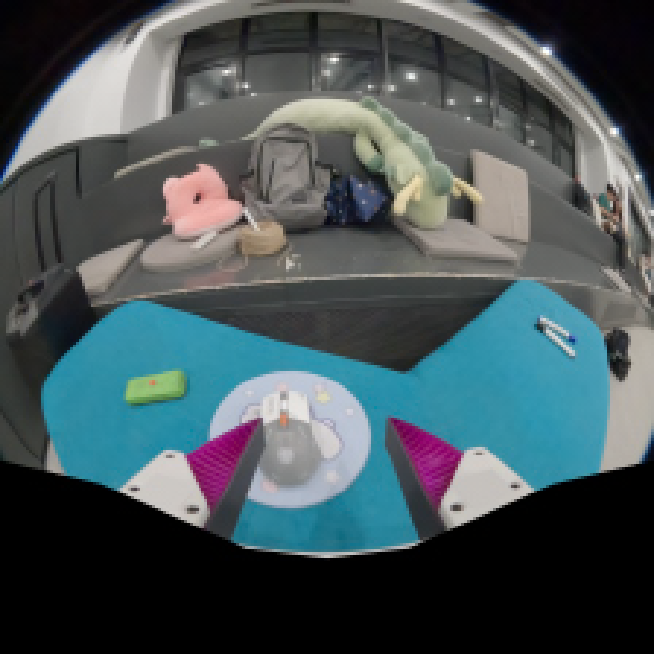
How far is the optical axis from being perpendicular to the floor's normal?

around 38 deg

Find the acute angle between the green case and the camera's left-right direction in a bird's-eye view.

around 19 deg

